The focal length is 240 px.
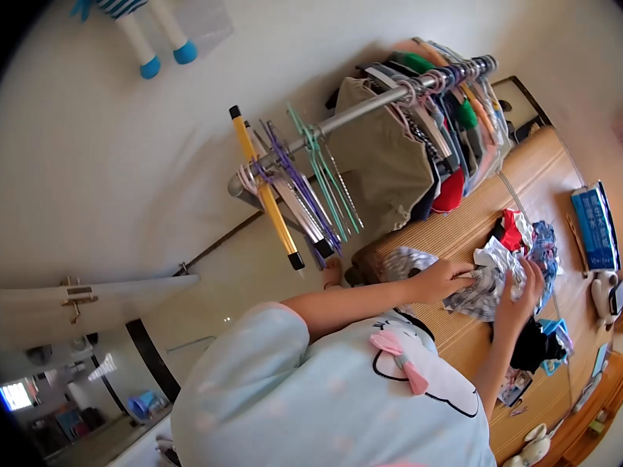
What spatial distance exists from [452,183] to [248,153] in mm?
530

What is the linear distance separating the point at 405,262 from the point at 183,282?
1.205m

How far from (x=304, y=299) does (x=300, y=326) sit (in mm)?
89

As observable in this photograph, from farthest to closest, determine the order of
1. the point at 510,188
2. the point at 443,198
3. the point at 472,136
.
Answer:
the point at 510,188 > the point at 443,198 > the point at 472,136

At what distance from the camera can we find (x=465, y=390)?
20.0 cm

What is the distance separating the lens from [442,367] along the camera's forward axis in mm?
222

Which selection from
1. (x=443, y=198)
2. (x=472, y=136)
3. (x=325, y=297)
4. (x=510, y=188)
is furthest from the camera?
(x=510, y=188)

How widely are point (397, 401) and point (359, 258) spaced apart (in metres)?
0.774

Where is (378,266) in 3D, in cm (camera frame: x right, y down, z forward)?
(24.1, 11.9, 83.9)

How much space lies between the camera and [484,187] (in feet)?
2.692

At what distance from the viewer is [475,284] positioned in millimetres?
332

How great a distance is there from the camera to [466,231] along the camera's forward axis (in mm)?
795

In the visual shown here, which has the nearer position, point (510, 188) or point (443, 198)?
point (443, 198)

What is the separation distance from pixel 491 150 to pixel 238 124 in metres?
0.635

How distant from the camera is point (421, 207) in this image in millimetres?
648

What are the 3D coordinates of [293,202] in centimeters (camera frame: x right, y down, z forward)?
(-3.7, -6.2, 47.8)

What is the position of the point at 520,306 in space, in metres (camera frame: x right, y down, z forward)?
(0.319, 0.114, 0.249)

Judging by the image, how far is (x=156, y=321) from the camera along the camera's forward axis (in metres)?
1.467

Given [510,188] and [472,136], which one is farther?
[510,188]

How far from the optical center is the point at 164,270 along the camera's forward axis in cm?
121.6

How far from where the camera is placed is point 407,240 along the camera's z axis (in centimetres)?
84.4

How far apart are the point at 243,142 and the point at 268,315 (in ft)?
1.221
